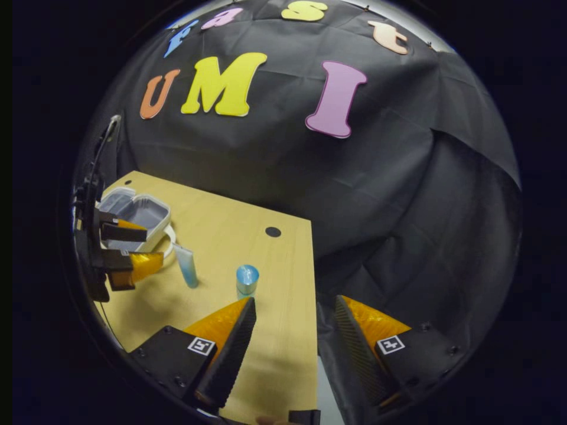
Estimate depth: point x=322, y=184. 73.1 centimetres.
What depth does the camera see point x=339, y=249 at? 92.6 centimetres.
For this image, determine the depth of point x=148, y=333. 24.9 centimetres.
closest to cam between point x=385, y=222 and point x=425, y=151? Point x=425, y=151.
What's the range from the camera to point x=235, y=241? 59.5 centimetres.
